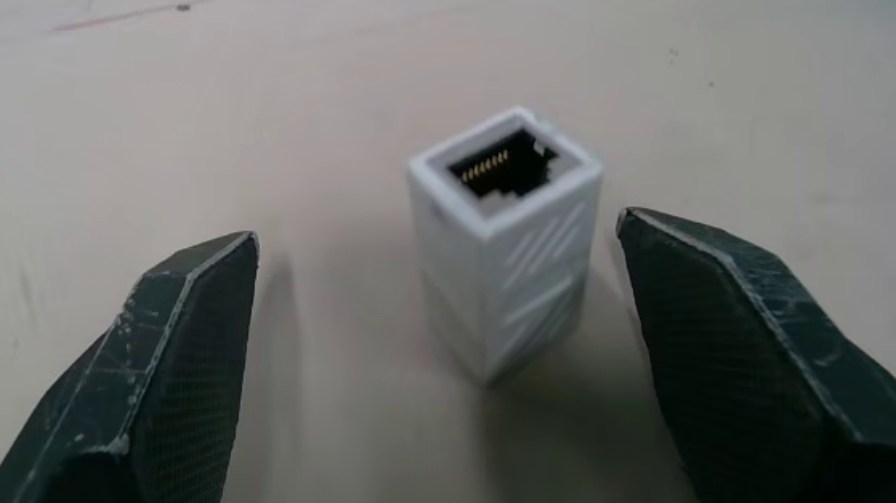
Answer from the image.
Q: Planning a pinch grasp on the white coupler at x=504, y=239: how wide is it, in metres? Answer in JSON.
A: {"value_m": 0.024}
